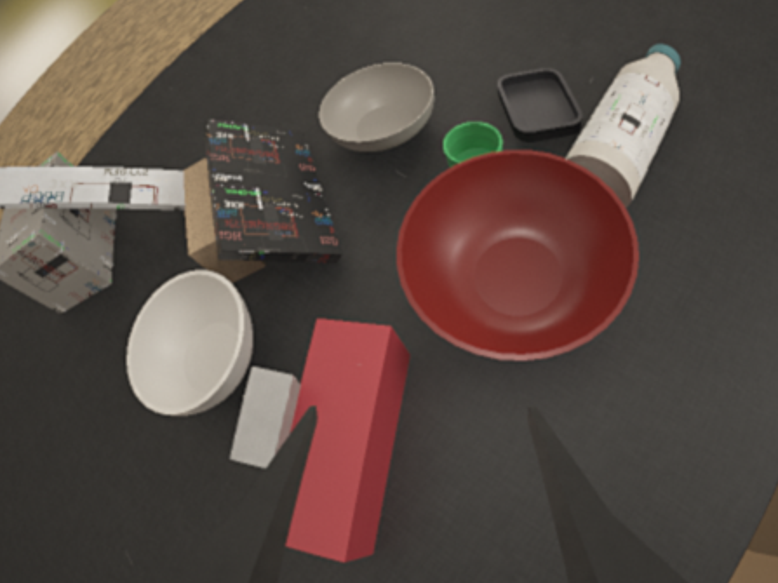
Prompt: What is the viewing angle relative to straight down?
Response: approximately 29°

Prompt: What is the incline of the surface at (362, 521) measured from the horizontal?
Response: approximately 90°

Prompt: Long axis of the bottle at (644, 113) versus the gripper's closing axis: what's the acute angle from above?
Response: approximately 57°

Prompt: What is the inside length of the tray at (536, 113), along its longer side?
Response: approximately 6.9 centimeters

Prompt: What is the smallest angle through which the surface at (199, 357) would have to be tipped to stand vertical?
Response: approximately 89°

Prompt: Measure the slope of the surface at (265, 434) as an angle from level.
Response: approximately 14°

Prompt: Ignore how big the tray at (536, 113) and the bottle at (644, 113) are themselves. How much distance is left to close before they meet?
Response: approximately 1.5 centimeters

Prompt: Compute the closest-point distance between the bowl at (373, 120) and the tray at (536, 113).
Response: approximately 5.7 centimeters

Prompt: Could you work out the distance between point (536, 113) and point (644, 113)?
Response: approximately 10.1 centimeters

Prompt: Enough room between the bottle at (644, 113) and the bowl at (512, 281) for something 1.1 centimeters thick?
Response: no

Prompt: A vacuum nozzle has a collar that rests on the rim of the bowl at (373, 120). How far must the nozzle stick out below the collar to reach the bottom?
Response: approximately 3.1 centimeters

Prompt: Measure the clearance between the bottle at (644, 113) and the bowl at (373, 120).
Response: approximately 11.6 centimeters

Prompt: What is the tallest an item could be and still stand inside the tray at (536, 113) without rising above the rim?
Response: approximately 1.0 centimeters

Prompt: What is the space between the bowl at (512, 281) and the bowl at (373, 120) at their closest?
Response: approximately 6.9 centimeters

